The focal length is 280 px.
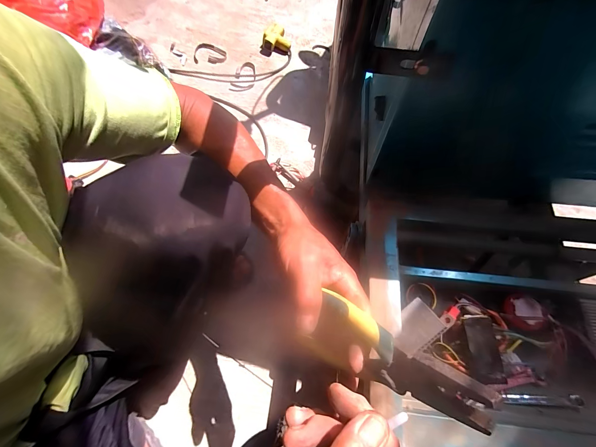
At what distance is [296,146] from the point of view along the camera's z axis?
2.700 ft

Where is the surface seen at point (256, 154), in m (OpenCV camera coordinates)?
(-0.052, -0.088, 0.352)

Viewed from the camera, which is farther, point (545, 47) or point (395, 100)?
point (395, 100)

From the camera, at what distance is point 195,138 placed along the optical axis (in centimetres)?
34.5

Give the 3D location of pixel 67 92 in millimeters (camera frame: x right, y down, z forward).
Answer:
(-181, -102, 217)

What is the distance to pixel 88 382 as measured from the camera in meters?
0.328

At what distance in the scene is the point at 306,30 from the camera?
99.2 cm

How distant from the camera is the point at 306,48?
975 mm

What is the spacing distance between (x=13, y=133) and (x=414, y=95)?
42.4cm

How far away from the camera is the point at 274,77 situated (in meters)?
0.901

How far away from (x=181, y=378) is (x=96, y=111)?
1.811 feet

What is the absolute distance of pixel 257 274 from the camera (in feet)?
2.204

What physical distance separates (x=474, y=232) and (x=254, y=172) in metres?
0.368

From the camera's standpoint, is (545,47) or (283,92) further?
(283,92)

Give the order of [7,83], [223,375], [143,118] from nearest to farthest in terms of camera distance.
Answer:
1. [7,83]
2. [143,118]
3. [223,375]

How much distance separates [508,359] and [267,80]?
90.9 cm

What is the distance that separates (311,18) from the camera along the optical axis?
105.2cm

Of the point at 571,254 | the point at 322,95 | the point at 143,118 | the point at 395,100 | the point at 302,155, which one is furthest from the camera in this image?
the point at 322,95

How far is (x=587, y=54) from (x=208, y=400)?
787 millimetres

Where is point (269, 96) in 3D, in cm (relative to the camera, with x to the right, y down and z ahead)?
(-8.9, -39.9, 87.0)

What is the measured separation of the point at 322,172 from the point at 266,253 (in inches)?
11.68

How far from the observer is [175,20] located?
920 mm

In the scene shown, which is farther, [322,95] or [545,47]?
[322,95]
